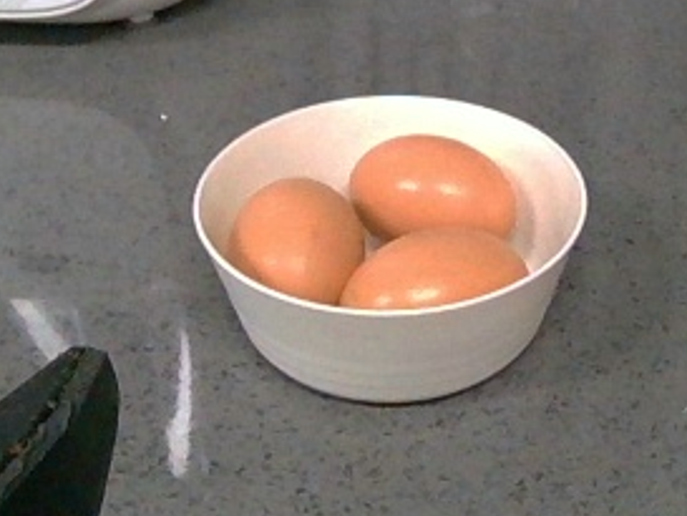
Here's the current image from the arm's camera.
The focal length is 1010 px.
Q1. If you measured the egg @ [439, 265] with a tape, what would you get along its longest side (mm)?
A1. 50 mm

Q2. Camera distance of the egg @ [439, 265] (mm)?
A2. 277 mm

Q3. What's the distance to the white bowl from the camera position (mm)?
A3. 271 mm

